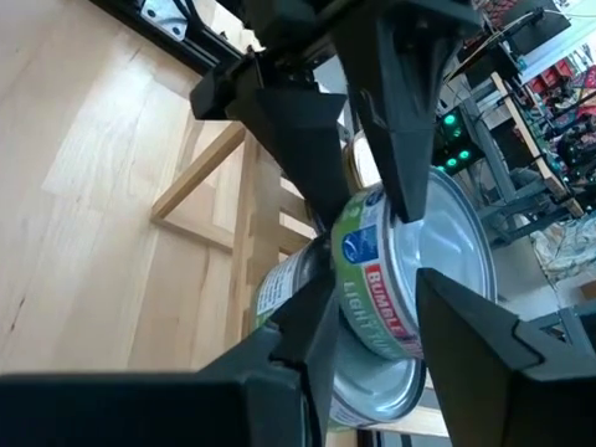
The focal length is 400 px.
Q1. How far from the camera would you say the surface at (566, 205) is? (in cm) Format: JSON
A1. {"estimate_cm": 282.7}

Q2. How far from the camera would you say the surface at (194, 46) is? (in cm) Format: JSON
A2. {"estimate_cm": 51.3}

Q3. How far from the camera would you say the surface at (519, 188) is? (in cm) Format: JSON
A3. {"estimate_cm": 287.4}

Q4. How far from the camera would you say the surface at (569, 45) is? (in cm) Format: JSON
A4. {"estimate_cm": 329.3}

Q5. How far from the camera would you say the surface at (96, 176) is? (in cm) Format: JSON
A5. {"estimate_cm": 35.8}

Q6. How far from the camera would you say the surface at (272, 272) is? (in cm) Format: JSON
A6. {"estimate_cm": 19.1}

